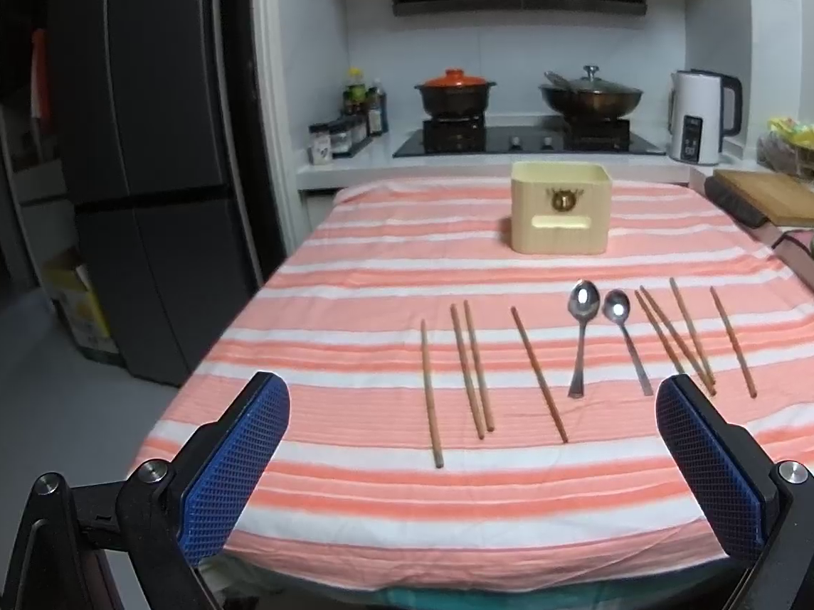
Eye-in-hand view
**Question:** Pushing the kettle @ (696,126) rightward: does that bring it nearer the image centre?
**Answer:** no

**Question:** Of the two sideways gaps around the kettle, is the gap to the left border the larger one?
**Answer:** yes

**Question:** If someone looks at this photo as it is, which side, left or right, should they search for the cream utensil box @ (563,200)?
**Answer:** right

